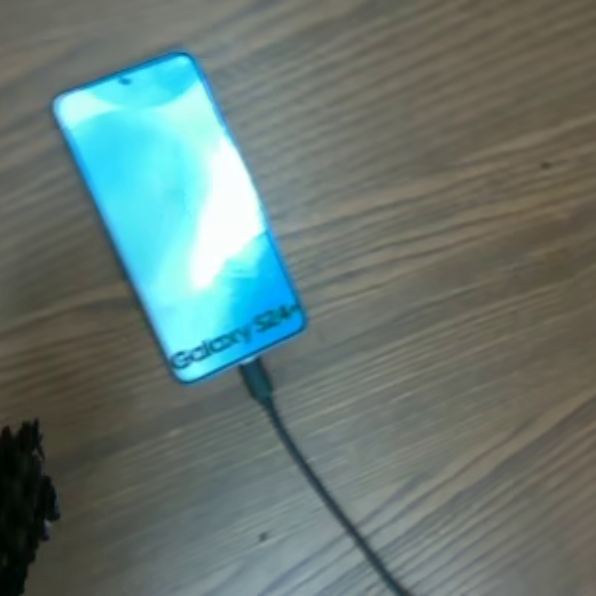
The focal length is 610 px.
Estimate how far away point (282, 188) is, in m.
0.330
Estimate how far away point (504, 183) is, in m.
0.365
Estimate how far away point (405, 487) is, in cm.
35.2
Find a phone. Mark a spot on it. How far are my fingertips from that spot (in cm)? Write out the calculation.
Where the fingertips would meet: at (328, 475), depth ≈ 9.5 cm
Phone: at (141, 123), depth ≈ 30.3 cm
Ahead = object depth - fingertip depth = 30.3 - 9.5 = 20.8 cm
Right of the fingertips ≈ -9.5 cm
Down from the fingertips ≈ -10.1 cm
Distance = √(ahead² + right² + down²) = √(20.8² + (-9.5)² + (-10.1)²) = 25.0 cm
